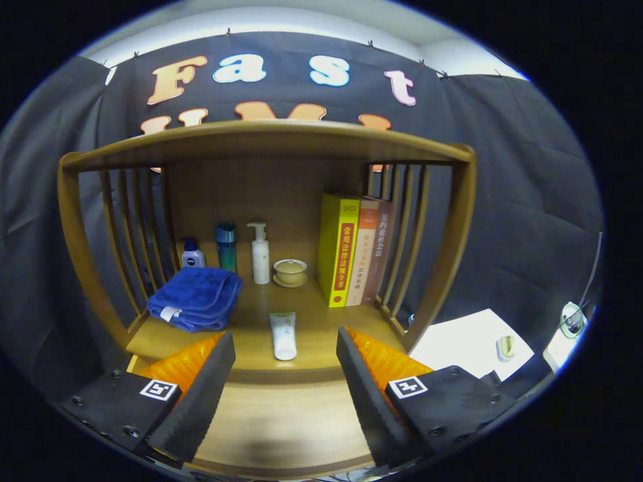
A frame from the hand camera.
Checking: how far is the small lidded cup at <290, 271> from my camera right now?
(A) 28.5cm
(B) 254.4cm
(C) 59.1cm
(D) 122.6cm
C
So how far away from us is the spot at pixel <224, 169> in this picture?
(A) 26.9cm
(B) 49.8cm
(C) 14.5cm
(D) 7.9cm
B
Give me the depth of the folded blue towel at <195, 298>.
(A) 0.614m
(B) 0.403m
B
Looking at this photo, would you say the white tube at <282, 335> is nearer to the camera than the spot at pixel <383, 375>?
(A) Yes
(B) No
B
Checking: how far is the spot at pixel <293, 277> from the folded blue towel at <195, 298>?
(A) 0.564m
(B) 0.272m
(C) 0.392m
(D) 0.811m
B
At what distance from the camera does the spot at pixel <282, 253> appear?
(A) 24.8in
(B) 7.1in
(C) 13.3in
A
